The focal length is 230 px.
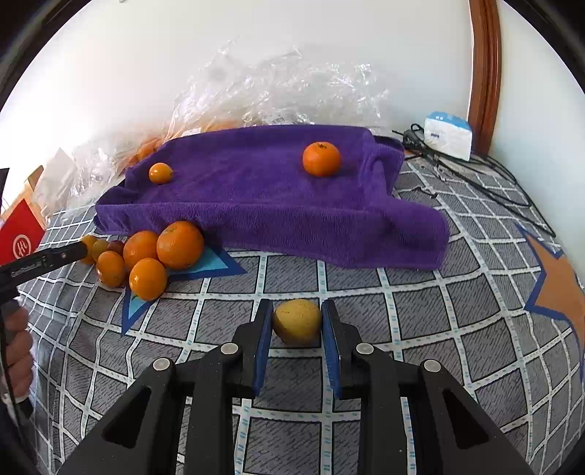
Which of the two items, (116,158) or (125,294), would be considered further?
(116,158)

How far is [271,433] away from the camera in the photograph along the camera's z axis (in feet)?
0.277

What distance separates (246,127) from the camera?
0.990ft

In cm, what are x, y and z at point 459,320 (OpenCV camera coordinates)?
(10.5, 4.7, 11.3)

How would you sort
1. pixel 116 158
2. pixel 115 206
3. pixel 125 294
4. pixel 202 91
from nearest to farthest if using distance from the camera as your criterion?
pixel 125 294 → pixel 115 206 → pixel 116 158 → pixel 202 91

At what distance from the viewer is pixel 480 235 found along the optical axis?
0.529 feet

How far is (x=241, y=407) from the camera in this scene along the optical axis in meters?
0.095

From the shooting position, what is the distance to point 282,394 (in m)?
0.100

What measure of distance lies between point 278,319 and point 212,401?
5.8cm

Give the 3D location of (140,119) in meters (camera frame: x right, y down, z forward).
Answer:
(-0.394, -0.325, 0.392)

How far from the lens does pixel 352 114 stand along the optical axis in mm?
344

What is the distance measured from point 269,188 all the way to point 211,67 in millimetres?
319

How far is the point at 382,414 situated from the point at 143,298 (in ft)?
0.537

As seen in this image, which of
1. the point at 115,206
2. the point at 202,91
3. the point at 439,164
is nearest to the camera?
the point at 115,206

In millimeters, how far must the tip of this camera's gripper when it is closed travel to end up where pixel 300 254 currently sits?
48

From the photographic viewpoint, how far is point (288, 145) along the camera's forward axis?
0.975ft

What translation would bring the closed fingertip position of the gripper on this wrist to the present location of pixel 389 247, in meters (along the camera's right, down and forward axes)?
(0.062, -0.037, 0.015)

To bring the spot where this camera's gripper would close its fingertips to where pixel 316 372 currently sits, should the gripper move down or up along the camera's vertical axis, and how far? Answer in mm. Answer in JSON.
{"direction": "down", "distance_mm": 30}

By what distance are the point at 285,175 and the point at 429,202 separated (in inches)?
6.14

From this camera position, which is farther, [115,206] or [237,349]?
[115,206]

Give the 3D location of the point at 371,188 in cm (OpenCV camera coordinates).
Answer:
(6.0, -4.9, 17.3)

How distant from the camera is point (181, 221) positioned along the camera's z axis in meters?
0.161

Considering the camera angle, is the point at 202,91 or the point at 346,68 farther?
the point at 202,91

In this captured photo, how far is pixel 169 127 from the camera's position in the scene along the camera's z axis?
362 mm

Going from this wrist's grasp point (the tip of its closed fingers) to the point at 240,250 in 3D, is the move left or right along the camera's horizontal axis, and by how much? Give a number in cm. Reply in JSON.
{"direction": "left", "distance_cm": 4.6}

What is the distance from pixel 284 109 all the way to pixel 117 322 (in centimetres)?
36.7

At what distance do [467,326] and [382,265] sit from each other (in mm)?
76
